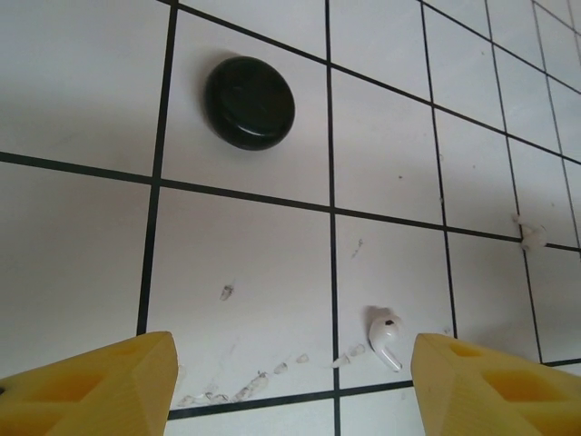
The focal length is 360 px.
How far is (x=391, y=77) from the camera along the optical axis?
0.27m

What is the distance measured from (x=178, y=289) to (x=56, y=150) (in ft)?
0.25

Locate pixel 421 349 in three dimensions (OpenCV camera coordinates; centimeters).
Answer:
(3.1, 3.0, 8.2)

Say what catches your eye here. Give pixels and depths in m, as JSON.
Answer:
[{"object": "closed round black case", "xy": [250, 103], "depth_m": 0.180}, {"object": "white earbud", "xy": [385, 332], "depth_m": 0.204}]

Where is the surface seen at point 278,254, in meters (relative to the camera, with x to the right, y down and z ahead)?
(-0.006, 0.018, 0.189)

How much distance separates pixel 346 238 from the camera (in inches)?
8.37

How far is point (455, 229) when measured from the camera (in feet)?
0.87

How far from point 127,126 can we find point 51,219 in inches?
2.06

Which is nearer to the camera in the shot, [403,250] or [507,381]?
[507,381]

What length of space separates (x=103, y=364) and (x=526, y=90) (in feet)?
1.45

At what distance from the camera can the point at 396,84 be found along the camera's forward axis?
266 millimetres

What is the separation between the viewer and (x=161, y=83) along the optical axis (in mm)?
177

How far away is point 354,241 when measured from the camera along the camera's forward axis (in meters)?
0.21

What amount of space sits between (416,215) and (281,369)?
0.453ft

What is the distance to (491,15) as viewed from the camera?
0.36 metres

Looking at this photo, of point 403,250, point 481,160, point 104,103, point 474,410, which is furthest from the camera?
point 481,160

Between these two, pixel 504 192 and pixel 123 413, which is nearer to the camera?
pixel 123 413

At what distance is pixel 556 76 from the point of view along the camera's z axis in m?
0.41
